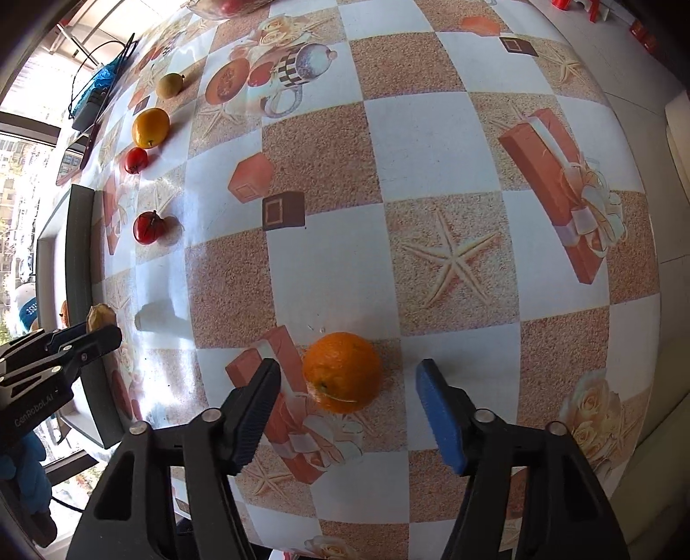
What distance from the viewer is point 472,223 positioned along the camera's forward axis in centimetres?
13.3

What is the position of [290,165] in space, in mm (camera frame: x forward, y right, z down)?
(152, -37, -82)

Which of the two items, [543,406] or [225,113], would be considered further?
[225,113]

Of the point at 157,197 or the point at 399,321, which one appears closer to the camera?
the point at 399,321

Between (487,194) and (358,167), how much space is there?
0.078 metres

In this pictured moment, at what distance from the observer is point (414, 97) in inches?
5.28

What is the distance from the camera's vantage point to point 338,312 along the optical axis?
151 mm

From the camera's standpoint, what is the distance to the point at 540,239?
0.407 ft

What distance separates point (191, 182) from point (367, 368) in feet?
0.616

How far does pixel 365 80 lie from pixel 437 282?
14.6cm

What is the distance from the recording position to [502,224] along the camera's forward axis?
12.9 cm

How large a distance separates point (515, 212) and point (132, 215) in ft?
1.030

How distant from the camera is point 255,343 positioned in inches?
6.42

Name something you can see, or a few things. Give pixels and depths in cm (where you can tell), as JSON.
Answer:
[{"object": "husk fruit", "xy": [100, 317]}, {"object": "orange", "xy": [342, 371], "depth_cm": 11.9}]

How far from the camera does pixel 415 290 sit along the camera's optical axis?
14.2 cm

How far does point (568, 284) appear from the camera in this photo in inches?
4.74

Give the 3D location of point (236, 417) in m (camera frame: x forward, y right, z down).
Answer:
(0.074, -0.036, 0.040)

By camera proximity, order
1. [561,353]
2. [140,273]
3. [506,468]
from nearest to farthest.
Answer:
[506,468] < [561,353] < [140,273]
